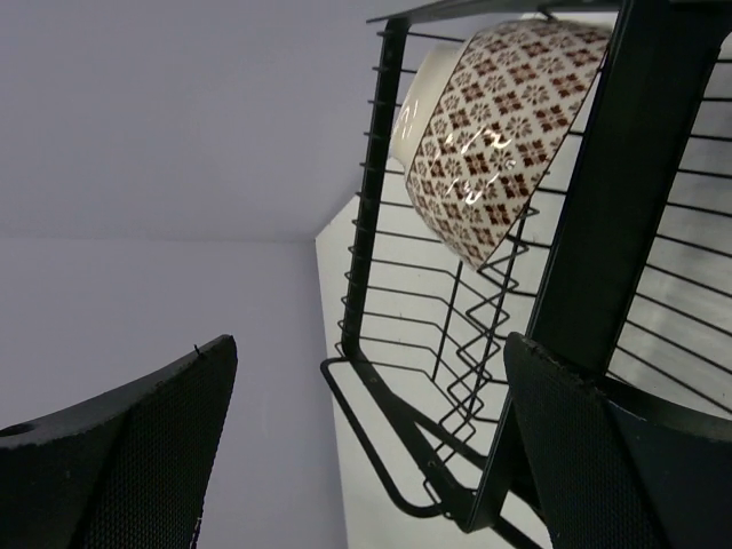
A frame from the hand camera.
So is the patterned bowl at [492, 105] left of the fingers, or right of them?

Should be right.

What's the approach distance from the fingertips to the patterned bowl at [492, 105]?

Still 7.4 cm.

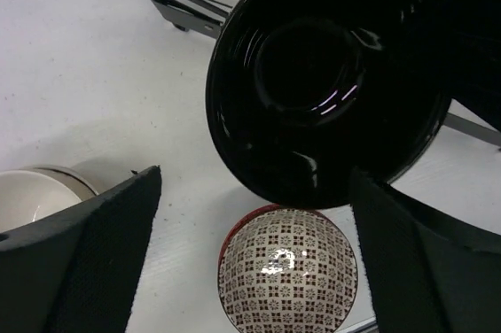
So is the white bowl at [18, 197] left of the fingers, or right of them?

Should be left.

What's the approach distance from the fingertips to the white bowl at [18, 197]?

Still 7.8 cm.

